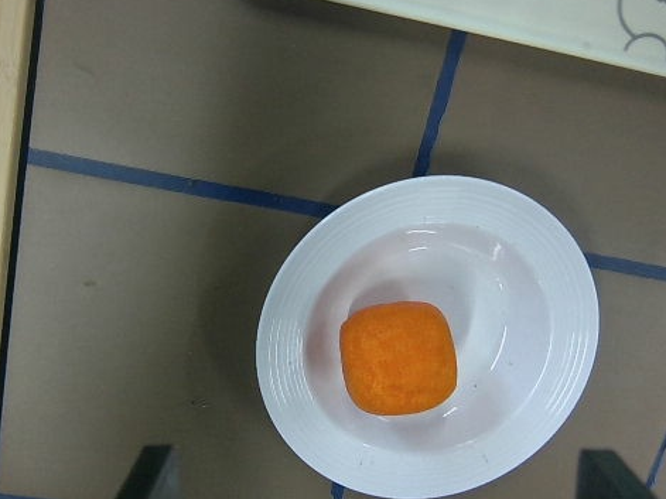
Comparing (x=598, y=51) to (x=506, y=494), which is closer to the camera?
(x=598, y=51)

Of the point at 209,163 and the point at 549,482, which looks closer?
the point at 209,163

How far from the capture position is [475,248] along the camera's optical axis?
1.382ft

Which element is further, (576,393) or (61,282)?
(576,393)

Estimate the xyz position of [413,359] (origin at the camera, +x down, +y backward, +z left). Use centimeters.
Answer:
(6.5, -38.9, -4.7)

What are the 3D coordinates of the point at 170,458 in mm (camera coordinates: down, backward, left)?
(46, -143, 36)

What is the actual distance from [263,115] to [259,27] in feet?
0.164

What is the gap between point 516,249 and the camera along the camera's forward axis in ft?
1.363

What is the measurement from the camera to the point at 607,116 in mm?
427

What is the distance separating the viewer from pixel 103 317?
0.417m

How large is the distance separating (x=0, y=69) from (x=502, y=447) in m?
0.394

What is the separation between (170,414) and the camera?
1.453 feet

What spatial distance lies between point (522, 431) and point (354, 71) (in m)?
0.267

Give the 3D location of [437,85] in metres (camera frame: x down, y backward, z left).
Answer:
(-0.101, -0.405, -0.064)

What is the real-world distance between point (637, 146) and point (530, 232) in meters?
0.099

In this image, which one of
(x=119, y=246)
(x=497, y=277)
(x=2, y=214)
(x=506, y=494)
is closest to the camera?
(x=2, y=214)

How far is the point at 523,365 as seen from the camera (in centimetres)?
45.2

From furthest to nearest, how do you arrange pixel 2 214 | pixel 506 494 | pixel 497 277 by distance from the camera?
pixel 506 494 → pixel 497 277 → pixel 2 214

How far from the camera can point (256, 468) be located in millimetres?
465

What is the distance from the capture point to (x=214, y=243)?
0.413m

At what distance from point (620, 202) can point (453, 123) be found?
0.130 metres

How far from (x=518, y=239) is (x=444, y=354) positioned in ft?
0.282

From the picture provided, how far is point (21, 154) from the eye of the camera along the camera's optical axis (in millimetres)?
381
